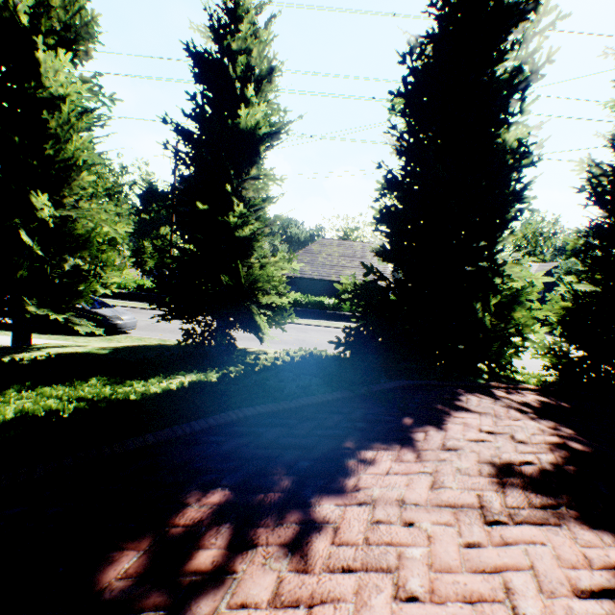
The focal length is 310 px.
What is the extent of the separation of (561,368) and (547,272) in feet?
212

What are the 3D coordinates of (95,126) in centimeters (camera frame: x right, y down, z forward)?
(-574, -491, 834)

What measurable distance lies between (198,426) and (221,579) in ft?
5.20

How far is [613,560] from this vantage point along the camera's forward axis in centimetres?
194

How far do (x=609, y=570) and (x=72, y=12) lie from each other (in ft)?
42.2

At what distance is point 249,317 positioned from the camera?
7.61 metres

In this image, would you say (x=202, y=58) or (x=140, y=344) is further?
(x=140, y=344)

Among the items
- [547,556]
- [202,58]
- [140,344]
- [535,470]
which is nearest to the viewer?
[547,556]

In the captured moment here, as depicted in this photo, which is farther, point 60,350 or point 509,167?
point 60,350

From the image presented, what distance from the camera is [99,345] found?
841cm

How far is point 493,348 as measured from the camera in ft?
21.9

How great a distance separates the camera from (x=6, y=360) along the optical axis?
6395 millimetres

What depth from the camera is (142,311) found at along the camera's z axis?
829 inches

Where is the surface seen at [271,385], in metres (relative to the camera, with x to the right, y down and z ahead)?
(-0.49, 1.07, 4.21)

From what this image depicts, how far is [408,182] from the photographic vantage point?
799 centimetres

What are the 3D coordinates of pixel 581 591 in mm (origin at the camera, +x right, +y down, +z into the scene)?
(1526, 1579, 1710)

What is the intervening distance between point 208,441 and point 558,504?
2.95 metres

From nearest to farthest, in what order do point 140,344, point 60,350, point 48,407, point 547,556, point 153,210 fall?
point 547,556
point 48,407
point 60,350
point 140,344
point 153,210

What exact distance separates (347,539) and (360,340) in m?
5.69

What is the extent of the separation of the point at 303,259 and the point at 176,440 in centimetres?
2787

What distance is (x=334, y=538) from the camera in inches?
74.7

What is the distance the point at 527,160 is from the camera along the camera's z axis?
22.6 feet

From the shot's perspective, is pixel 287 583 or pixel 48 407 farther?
pixel 48 407
